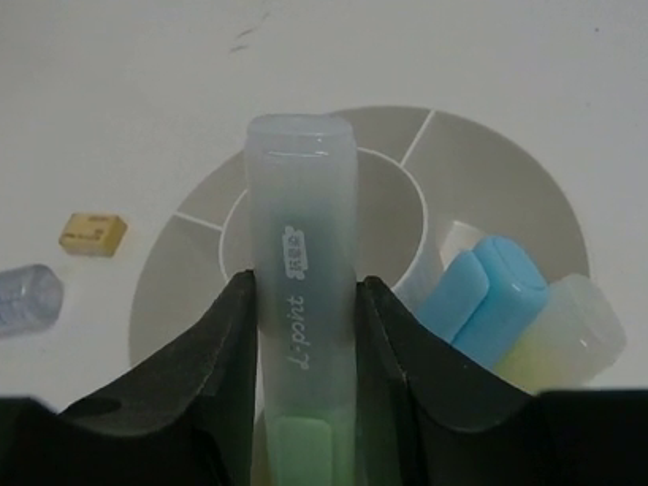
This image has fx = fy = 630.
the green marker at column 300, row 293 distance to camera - 13.6 centimeters
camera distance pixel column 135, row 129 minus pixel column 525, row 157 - 21.2 centimeters
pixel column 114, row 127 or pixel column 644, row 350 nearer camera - pixel column 644, row 350
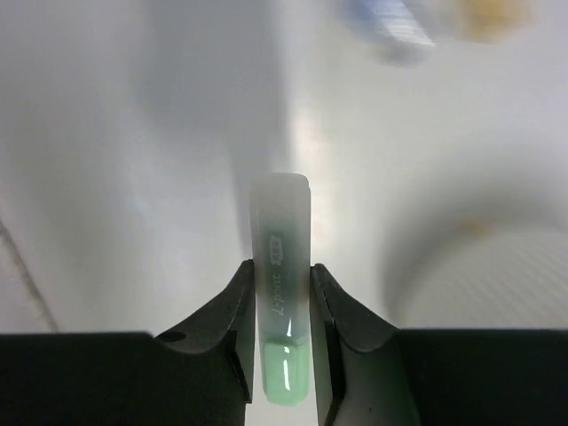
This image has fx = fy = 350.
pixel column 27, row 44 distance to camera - 18.5 centimeters
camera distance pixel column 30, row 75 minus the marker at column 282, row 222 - 5.8 centimeters
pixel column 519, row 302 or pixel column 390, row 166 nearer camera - pixel column 519, row 302
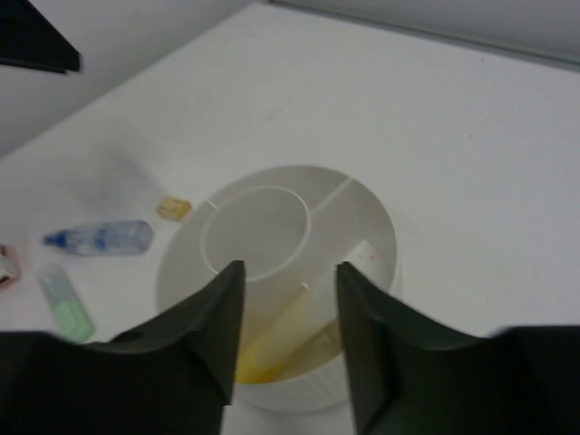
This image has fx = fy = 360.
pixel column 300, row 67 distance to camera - 52.1 centimeters
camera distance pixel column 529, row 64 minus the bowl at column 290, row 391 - 21.9 centimeters
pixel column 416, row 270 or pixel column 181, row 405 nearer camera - pixel column 181, row 405
